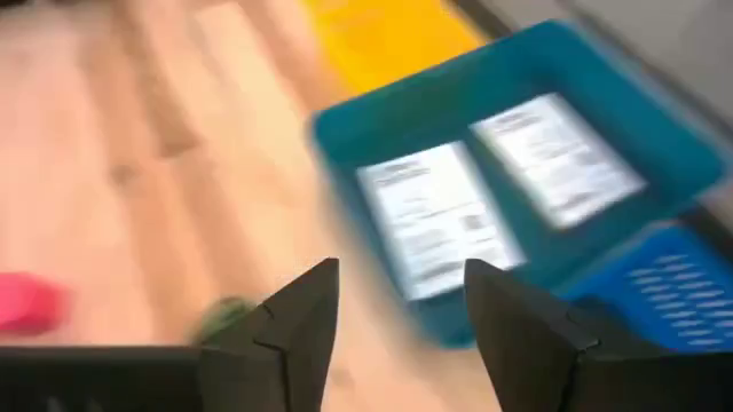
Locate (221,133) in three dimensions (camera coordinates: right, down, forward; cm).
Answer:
(-13.6, -7.1, 34.3)

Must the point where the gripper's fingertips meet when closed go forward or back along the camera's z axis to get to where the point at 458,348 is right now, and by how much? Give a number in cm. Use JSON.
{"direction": "forward", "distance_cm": 13.7}

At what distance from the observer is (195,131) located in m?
0.343

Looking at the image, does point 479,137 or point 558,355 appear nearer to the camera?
point 558,355

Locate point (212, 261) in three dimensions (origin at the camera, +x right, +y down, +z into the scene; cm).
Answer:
(-12.1, 4.0, 28.7)

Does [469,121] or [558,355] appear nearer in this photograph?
[558,355]

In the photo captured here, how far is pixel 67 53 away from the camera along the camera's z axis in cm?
38.6

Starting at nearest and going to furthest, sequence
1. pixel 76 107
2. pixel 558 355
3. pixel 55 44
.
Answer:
pixel 558 355 < pixel 76 107 < pixel 55 44

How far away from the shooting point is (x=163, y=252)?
28.9 cm

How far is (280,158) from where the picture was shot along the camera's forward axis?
0.331 m

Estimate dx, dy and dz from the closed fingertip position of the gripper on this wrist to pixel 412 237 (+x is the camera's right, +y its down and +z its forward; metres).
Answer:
(0.023, 0.002, 0.169)

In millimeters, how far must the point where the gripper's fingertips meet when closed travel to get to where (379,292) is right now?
175

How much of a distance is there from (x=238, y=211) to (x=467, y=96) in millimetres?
227

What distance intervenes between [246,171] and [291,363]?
28.6 cm

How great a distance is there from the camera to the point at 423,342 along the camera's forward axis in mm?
263

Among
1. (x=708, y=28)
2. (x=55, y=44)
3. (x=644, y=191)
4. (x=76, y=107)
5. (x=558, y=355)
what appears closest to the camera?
(x=558, y=355)

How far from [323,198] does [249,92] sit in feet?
0.472

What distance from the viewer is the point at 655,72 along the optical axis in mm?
411

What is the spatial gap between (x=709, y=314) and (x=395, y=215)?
0.714ft

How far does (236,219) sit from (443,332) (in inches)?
7.25

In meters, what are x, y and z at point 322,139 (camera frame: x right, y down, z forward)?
(-0.034, -0.053, 0.276)

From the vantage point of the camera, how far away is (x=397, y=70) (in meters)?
0.377

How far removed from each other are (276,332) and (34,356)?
1.30 inches

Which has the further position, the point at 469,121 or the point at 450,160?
the point at 469,121

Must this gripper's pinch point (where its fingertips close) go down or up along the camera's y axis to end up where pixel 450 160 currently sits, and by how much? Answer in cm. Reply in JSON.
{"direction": "up", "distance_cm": 5.9}

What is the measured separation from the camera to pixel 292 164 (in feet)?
1.079

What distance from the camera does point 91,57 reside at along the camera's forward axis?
38.3 cm
